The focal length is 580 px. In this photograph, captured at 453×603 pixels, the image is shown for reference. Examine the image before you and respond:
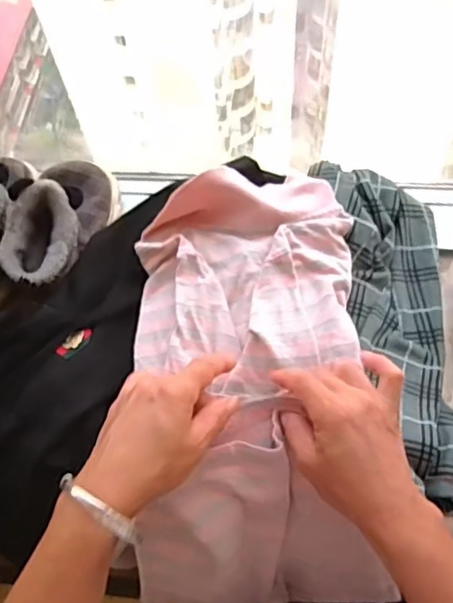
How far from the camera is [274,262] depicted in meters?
0.557

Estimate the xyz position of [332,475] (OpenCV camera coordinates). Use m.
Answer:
(0.075, 0.122, 0.406)

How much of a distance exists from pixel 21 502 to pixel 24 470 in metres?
0.030

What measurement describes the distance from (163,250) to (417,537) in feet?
1.197

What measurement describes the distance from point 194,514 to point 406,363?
0.853ft

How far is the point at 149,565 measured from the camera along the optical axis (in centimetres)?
51.3

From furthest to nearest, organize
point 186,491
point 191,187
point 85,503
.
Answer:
1. point 191,187
2. point 186,491
3. point 85,503

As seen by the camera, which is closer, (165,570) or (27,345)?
(165,570)

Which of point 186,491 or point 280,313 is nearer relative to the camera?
point 186,491

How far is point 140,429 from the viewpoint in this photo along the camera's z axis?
397 mm

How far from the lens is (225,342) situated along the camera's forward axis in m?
0.531

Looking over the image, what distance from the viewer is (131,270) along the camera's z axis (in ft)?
2.106

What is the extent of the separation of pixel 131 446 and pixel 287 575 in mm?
235

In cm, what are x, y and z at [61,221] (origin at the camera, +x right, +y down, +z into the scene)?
(-18.1, -8.9, 63.3)

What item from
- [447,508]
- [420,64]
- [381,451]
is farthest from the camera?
[420,64]

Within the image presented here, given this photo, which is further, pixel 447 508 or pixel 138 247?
pixel 138 247

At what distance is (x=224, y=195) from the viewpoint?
57.9cm

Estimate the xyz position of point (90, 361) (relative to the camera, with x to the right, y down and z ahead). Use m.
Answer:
(-0.138, 0.061, 0.586)

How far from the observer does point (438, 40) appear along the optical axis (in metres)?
0.804

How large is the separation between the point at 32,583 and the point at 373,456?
0.781 feet

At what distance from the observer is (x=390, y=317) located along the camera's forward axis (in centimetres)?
61.4

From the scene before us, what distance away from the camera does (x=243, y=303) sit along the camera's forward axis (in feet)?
1.837

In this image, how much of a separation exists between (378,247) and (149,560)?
1.299 feet
